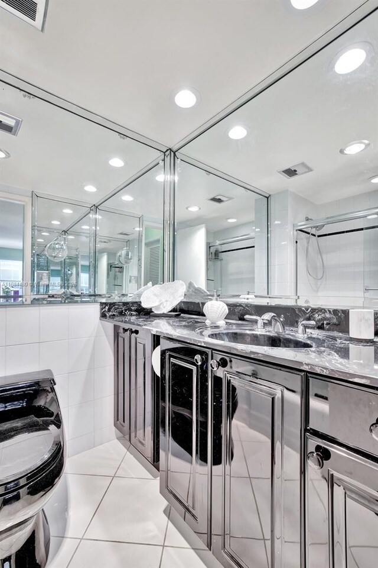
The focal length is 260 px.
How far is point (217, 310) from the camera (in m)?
1.508
